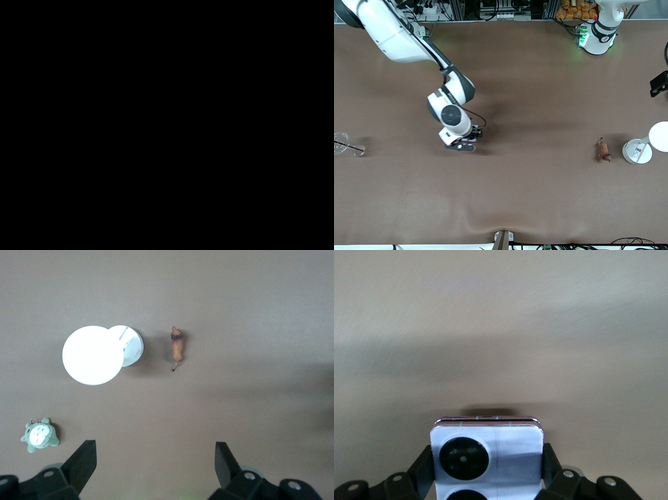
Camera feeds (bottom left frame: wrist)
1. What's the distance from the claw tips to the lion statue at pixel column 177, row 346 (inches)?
~16.2 inches
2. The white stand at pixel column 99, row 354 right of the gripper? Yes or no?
no
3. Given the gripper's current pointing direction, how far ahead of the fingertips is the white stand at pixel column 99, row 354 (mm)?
~241 millimetres
